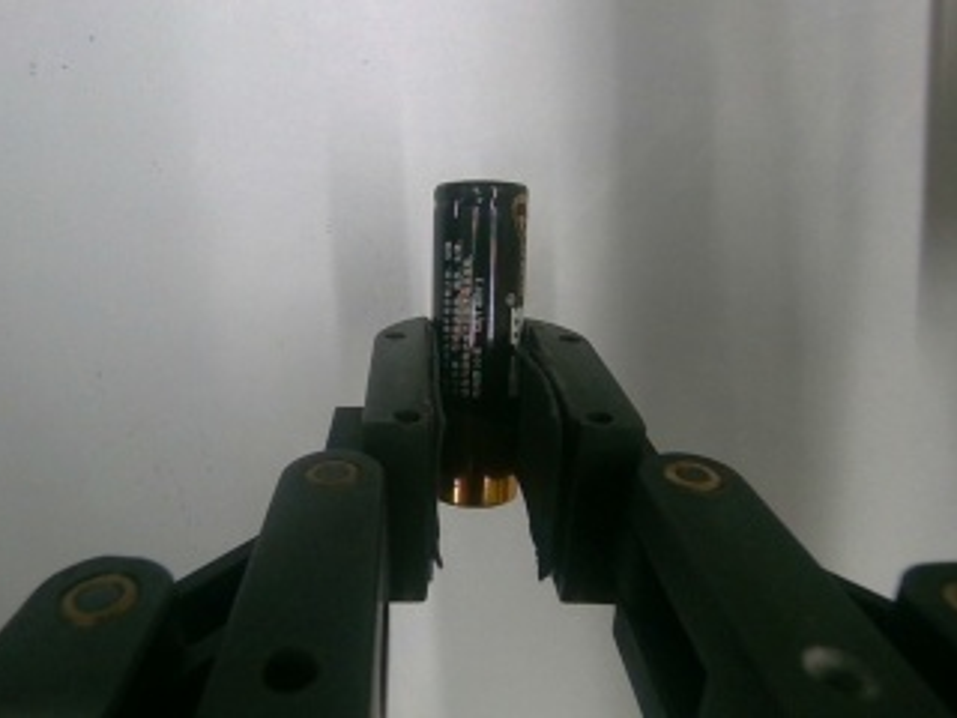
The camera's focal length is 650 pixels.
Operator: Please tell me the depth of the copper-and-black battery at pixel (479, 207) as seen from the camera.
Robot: 9.5cm or so.
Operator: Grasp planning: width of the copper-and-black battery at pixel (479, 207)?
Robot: It's about 1.2cm across.
